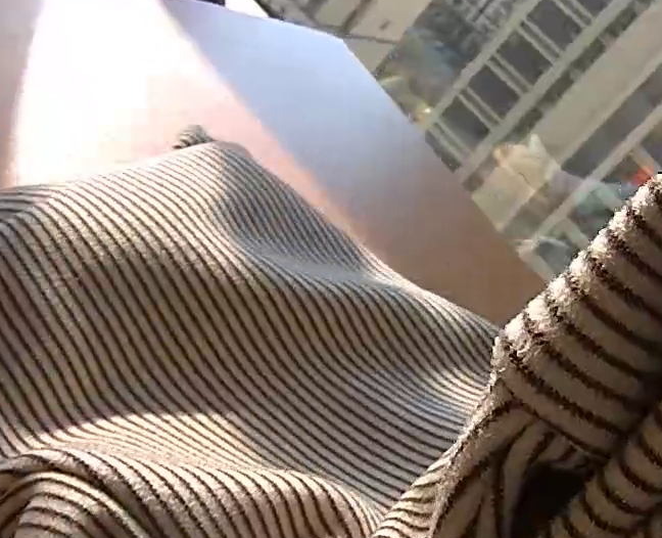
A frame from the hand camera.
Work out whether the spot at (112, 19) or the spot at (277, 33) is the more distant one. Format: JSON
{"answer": "spot at (277, 33)"}
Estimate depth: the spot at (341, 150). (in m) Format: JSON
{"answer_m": 0.442}
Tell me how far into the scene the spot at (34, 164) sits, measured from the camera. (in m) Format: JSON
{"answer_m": 0.282}
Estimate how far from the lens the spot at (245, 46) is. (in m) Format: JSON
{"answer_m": 0.470}
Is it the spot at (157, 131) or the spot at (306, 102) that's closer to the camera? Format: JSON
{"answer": "spot at (157, 131)"}
